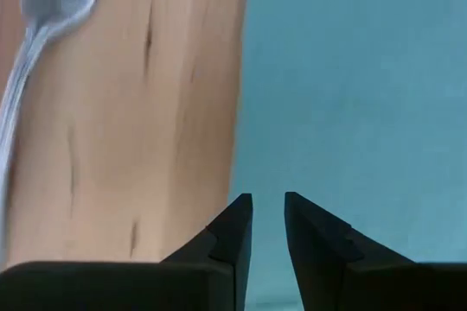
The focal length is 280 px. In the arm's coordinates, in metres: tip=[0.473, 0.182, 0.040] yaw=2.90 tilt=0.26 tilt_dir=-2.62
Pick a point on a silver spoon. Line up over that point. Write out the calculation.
Silver spoon: at (16, 95)
Where the gripper would land: (252, 185)
Offset right in the picture: about -0.097 m
Offset up in the picture: about 0.044 m
Picture right, in the arm's axes = (cos(yaw), sin(yaw)) = (cos(2.90), sin(2.90)) = (-0.971, 0.239)
Picture up, in the arm's axes = (-sin(yaw), cos(yaw)) = (-0.239, -0.971)
Move = offset right * picture right + offset up * picture up = -0.097 * (-0.971, 0.239) + 0.044 * (-0.239, -0.971) = (0.084, -0.066) m
New position = tip + move = (0.473, 0.182) + (0.084, -0.066) = (0.557, 0.116) m
Length of the move = sqrt(0.084^2 + (-0.066)^2) = 0.107 m
Lined up to begin with (within 0.02 m)? 0.107 >= 0.02, so no
